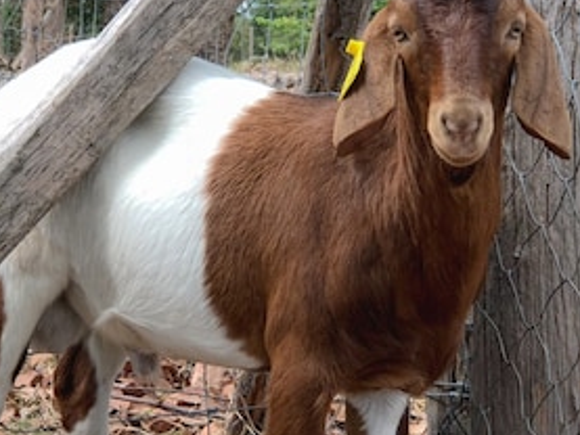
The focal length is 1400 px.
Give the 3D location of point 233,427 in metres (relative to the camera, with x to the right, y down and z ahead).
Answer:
(-0.21, 0.79, 5.22)

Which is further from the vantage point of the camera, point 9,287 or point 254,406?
point 254,406

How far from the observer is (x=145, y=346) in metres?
4.14

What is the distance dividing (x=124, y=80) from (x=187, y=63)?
252mm

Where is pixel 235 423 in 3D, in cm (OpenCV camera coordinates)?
(-20, 77, 521)

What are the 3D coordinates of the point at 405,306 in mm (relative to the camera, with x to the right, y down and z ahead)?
(279, 216, 3402)

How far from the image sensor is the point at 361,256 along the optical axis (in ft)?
11.2

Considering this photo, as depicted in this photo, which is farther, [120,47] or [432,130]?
[120,47]

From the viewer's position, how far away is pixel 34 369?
612 cm

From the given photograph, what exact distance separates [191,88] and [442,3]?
4.02 ft

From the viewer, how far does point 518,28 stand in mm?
3014

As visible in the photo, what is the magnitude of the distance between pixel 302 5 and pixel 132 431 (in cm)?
178

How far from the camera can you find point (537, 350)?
137 inches

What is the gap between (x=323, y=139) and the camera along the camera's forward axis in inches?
144

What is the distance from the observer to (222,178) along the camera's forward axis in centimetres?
381

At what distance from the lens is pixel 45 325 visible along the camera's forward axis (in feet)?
14.0

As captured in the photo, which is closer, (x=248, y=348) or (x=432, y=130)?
(x=432, y=130)

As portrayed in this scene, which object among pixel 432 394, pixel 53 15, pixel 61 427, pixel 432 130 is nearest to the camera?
pixel 432 130

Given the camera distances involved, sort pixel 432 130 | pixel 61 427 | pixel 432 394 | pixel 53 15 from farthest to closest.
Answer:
pixel 53 15 > pixel 61 427 > pixel 432 394 > pixel 432 130

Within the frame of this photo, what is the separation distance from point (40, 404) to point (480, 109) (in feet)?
10.8

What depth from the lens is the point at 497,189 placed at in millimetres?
3307

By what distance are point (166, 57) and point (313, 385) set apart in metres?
0.98

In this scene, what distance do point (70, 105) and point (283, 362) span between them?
89cm
